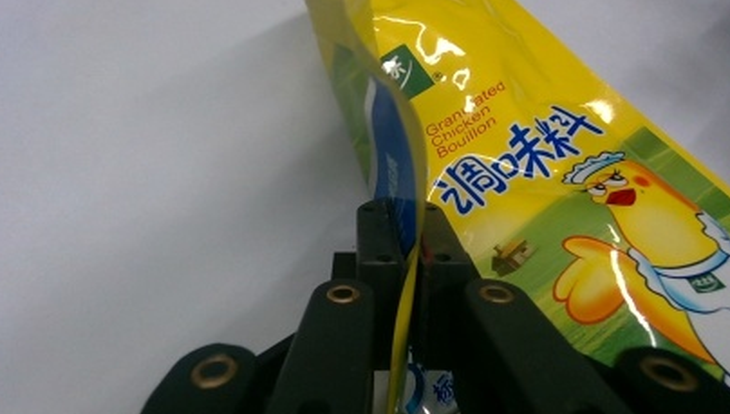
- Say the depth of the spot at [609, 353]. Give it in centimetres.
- approximately 8.4 cm
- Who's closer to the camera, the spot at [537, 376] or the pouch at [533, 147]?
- the spot at [537, 376]
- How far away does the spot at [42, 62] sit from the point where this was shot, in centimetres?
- approximately 12.7 cm
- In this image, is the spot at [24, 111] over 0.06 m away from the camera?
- yes
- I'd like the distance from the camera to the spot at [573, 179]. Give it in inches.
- approximately 4.6 in
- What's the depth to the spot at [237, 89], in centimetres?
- approximately 13.1 cm
